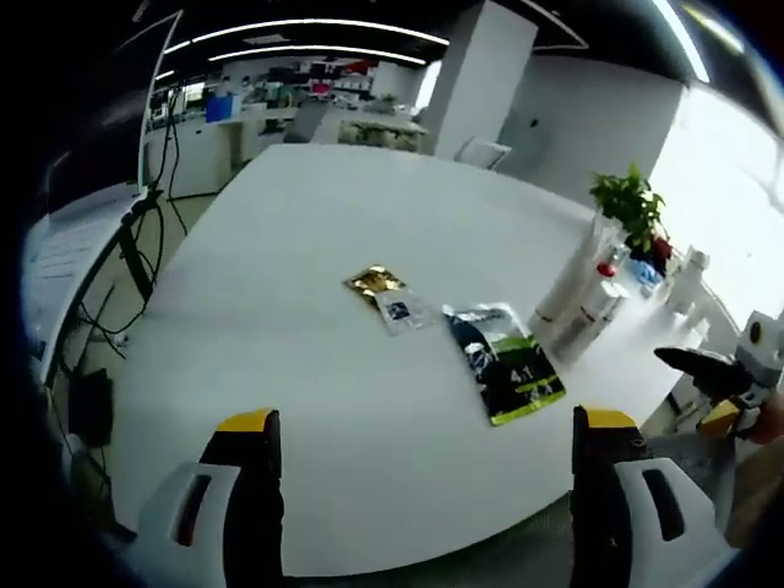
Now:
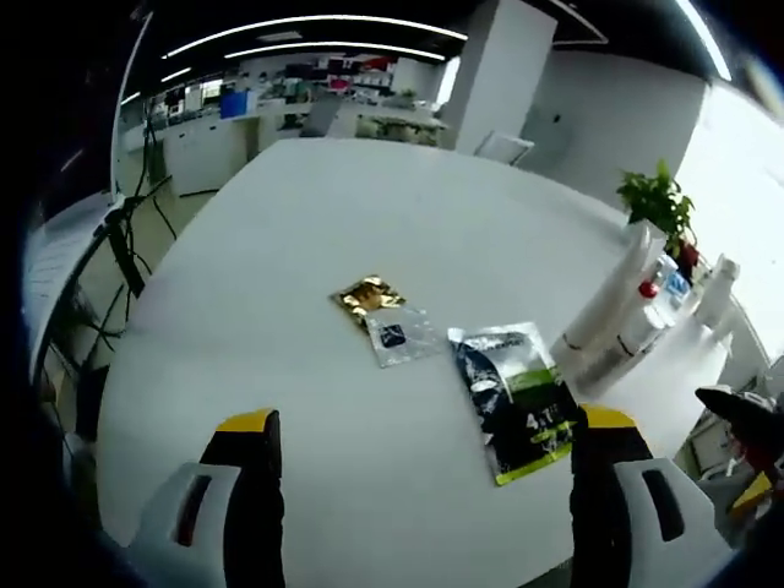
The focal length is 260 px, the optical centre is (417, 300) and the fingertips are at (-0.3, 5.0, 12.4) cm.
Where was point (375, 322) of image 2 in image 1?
[383, 301]
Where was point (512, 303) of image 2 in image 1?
[493, 286]
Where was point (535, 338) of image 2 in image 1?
[514, 314]
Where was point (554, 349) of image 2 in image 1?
[530, 322]
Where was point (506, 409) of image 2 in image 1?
[494, 366]
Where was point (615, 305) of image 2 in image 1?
[578, 284]
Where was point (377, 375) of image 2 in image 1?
[387, 342]
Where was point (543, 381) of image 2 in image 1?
[522, 346]
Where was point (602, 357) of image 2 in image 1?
[569, 326]
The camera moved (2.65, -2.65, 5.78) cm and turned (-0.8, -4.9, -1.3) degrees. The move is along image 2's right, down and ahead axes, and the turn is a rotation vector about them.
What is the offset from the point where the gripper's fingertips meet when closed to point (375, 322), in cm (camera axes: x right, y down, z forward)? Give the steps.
Match in image 1: (383, 301)
Lens distortion: small
With the camera's turn undone = (383, 301) rotated by (0.8, 4.9, 1.3) degrees = (405, 297)
Shift in x = 405 - 375 = 30 px
Pixels from centre = 405 - 417 = -12 px
Depth = (focal length · move right - pixels from centre · move ahead) / shift = (260 · 2.65 - (-12) · 5.78) / 30 = (689 - (-69.36)) / 30 = 758.36 / 30 = 25.3 cm
Right of the camera = (x - centre x) · depth / focal length = (375 - 417) · 25.3 / 260 = -4.1 cm
Down from the camera = (y - centre y) · depth / focal length = (322 - 300) · 25.3 / 260 = 2.1 cm
From the fingertips = (right, down, depth) - fingertips = (-4.1, 2.1, 25.3) - (-0.3, 5.0, 12.4) = (-3.8, -2.9, 12.9) cm
Between the fingers? no
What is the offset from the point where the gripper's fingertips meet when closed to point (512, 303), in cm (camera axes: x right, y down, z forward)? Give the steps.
Match in image 1: (493, 286)
Lens distortion: small
With the camera's turn undone = (493, 286) rotated by (0.8, 4.9, 1.3) degrees = (518, 284)
Shift in y = 284 - 303 = -19 px
Pixels from centre = 284 - 300 = -16 px
Depth = (focal length · move down - pixels from centre · move ahead) / shift = (260 · (-2.65) - (-16) · 5.78) / (-19) = (-689 - (-92.48)) / (-19) = -596.52 / (-19) = 31.4 cm
Right of the camera ≈ 12.0 cm
Down from the camera ≈ 0.3 cm
From the fingertips = (right, down, depth) - fingertips = (12.0, 0.3, 31.4) - (-0.3, 5.0, 12.4) = (12.3, -4.7, 19.0) cm
Between the fingers? no
